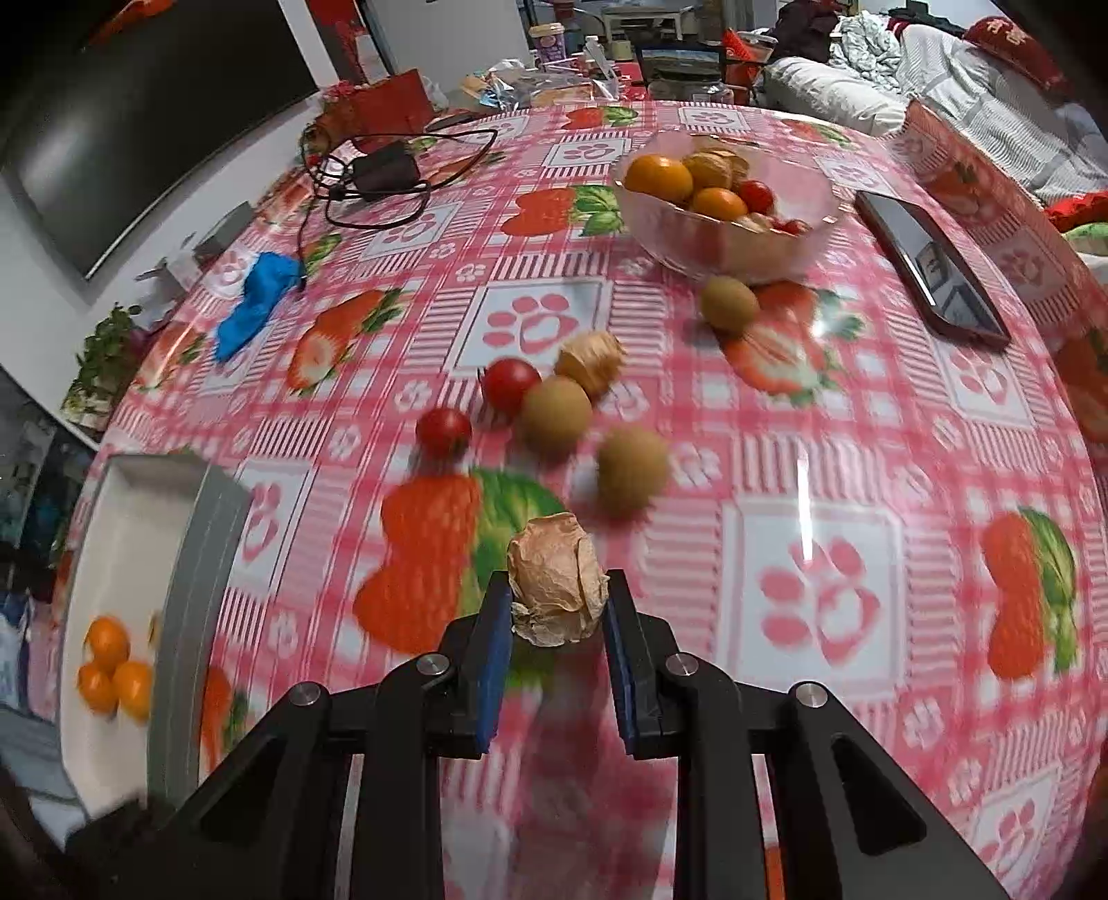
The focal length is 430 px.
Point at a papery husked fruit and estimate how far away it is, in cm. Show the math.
Pixel: (555, 579)
Opposite edges: (552, 514), (562, 646)
Apparent size = √((562 − 552)² + (646 − 514)²) = 132 px
True size ≈ 3.7 cm
Depth = focal length × true size / apparent size = 430 × 3.7 / 132 = 12.1 cm
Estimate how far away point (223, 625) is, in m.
0.154
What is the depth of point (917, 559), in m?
0.115
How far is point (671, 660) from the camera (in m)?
0.080
